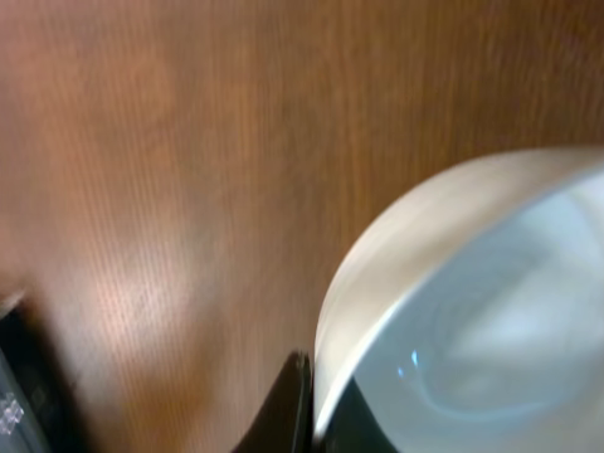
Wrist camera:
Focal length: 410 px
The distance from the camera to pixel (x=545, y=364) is 13.5 cm.
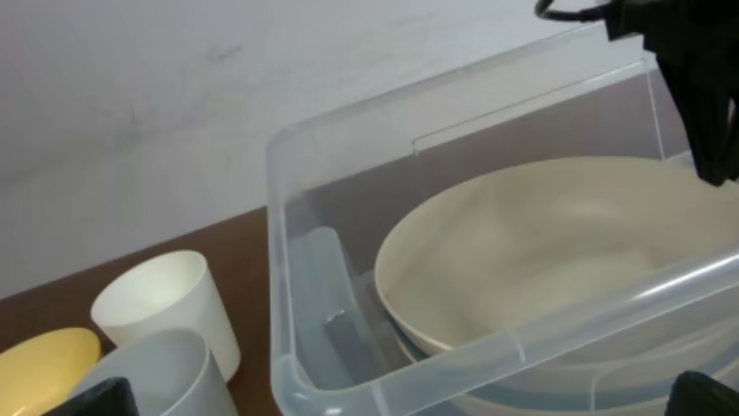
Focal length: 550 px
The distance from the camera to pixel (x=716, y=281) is 15.7 cm.
